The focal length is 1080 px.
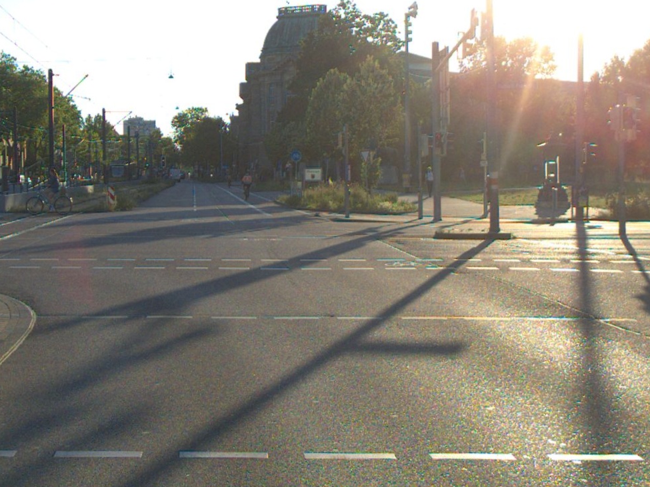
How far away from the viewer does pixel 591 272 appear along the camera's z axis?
17.9 metres

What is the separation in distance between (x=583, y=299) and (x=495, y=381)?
20.4 ft

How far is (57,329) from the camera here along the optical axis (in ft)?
35.3

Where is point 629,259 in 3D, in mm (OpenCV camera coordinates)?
(5607, 262, 20524)

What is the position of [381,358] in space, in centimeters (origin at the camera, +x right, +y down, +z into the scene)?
(47, 93, 938)

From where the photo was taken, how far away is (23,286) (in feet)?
48.9

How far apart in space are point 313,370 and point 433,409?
60.1 inches

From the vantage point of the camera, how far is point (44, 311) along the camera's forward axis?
476 inches

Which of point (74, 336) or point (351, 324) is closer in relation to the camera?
point (74, 336)

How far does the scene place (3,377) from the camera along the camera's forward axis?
8.16 meters

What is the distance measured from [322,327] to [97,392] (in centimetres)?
390

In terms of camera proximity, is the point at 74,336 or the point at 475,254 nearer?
the point at 74,336

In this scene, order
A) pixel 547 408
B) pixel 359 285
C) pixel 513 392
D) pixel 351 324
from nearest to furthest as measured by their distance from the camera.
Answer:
pixel 547 408 → pixel 513 392 → pixel 351 324 → pixel 359 285

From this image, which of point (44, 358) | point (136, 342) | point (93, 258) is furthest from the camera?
point (93, 258)

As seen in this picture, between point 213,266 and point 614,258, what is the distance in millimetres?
7577

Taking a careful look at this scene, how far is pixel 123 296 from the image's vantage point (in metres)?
13.6

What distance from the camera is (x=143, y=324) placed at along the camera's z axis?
11.3m

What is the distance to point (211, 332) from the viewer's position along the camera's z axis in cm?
1074

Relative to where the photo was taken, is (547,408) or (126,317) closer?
(547,408)

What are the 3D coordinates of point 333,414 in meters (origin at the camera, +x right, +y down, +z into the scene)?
(0.05, 1.06, 7.14)

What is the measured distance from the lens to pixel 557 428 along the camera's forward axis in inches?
272

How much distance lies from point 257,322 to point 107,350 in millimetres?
2362

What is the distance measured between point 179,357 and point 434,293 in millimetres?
5865
